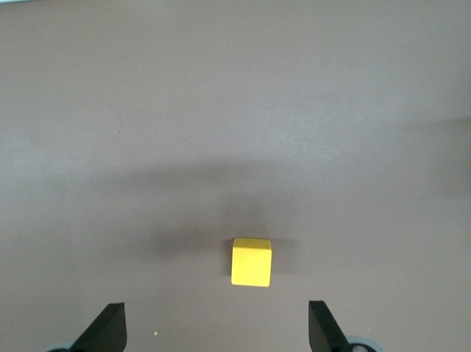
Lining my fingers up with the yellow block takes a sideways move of 2.9 cm to the right.
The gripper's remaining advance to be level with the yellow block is 22.6 cm.
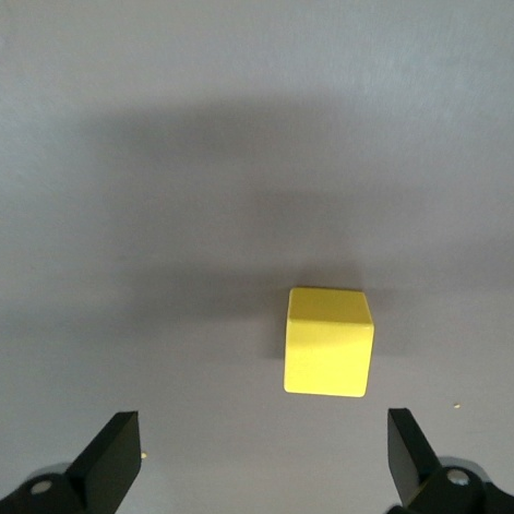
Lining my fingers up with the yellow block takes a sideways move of 3.3 cm to the right.
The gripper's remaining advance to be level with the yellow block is 7.9 cm.
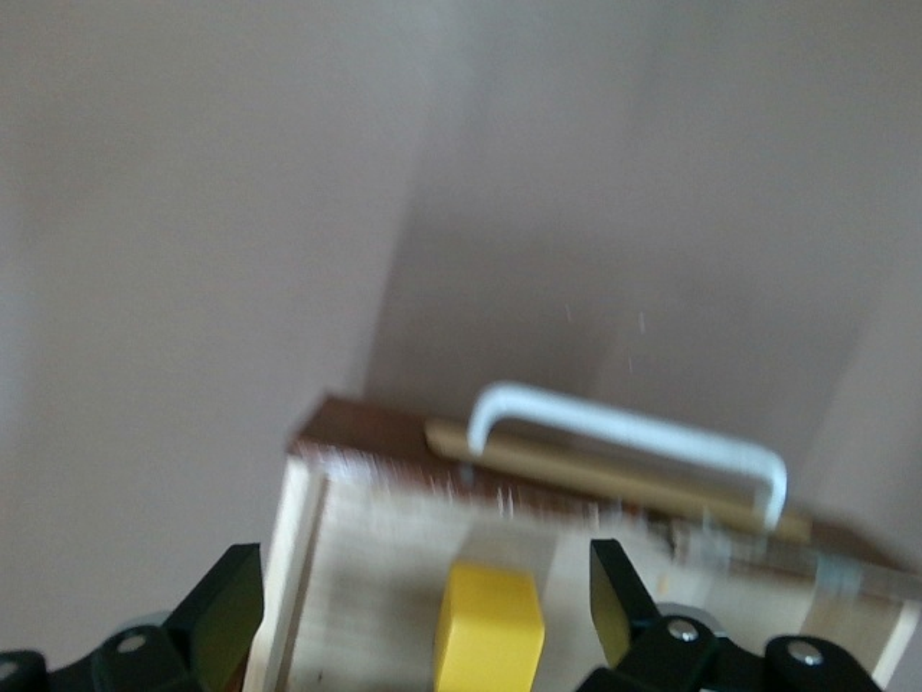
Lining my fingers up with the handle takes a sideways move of 3.2 cm to the right.
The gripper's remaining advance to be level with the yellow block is 11.4 cm.
